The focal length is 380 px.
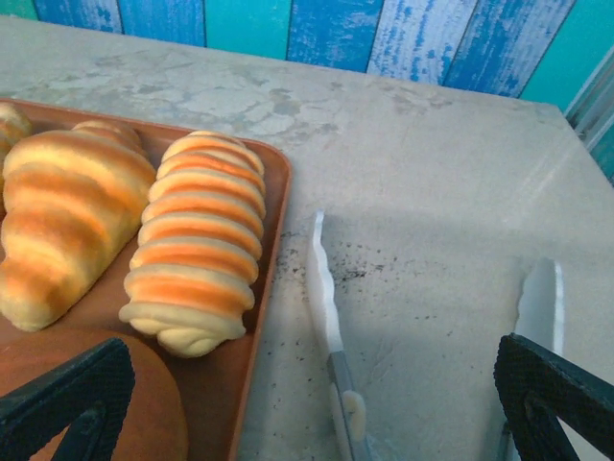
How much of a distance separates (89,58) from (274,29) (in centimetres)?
19.3

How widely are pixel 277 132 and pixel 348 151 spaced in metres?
0.063

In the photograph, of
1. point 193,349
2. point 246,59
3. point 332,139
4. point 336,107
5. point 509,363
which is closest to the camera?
point 509,363

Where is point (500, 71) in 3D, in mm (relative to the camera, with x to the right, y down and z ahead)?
(224, -181, 431)

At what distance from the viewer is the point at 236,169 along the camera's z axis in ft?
0.742

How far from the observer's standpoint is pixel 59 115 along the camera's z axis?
0.945ft

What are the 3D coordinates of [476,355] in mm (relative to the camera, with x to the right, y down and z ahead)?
(95, 71, 210)

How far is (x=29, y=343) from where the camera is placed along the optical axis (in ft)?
0.470

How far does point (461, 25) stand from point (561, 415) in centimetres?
43.2

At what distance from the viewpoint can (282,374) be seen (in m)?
0.189

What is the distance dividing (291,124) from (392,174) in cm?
10.1

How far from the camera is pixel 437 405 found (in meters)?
0.189

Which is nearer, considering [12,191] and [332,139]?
[12,191]

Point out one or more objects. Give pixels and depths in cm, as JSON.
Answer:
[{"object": "bun", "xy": [158, 413], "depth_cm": 13.7}, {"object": "croissant", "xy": [62, 221], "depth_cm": 18.6}, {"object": "ridged loaf", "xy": [197, 254], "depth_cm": 17.8}]

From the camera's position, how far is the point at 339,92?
0.383 metres

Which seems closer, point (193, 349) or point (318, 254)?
point (193, 349)

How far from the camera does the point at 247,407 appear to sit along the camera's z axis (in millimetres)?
176

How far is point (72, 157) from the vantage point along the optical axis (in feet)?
0.653
